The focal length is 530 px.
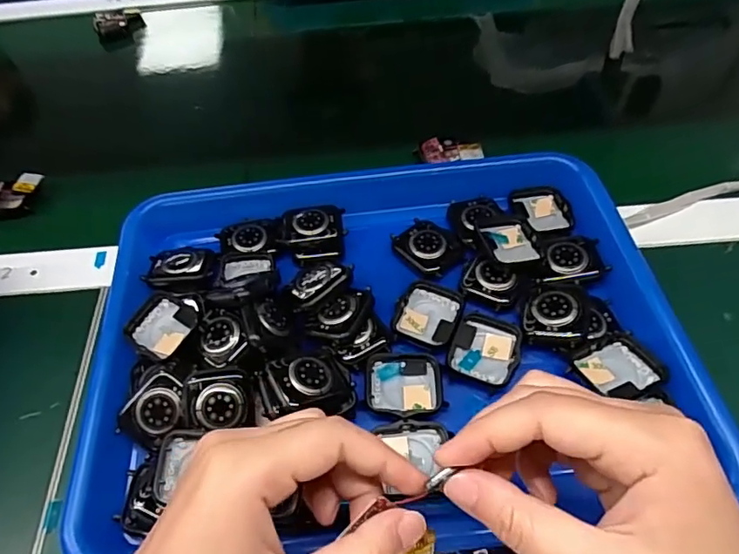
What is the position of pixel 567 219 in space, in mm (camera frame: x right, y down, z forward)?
(136, -39, 375)

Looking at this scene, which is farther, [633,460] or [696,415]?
[696,415]

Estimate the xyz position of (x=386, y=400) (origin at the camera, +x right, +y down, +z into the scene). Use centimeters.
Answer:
(0.9, 6.9, 29.8)

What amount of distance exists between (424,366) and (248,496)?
16.1 centimetres

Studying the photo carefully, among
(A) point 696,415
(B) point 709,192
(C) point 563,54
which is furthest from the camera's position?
(C) point 563,54

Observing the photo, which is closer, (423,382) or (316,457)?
(316,457)

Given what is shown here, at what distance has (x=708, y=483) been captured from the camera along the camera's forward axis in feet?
0.564

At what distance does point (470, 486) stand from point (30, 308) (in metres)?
0.373

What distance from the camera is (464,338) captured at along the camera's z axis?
0.322 meters

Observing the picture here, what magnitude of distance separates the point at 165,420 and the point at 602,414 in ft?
0.693

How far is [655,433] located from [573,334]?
13.6 centimetres

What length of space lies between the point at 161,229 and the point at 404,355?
0.195 m

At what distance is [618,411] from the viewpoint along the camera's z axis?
7.19 inches

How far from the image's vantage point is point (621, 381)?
295mm

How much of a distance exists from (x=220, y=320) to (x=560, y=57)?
716mm

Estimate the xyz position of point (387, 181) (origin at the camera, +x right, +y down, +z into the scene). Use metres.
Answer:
(0.014, -0.078, 0.432)

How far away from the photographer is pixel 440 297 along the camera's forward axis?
33.7cm

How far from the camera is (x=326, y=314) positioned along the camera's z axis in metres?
0.320

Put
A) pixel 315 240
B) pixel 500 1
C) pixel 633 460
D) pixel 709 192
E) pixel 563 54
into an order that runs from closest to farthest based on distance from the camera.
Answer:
pixel 633 460 → pixel 315 240 → pixel 709 192 → pixel 500 1 → pixel 563 54

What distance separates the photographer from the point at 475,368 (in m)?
0.309

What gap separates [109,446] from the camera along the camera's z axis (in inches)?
10.68

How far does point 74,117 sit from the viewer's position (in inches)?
54.58
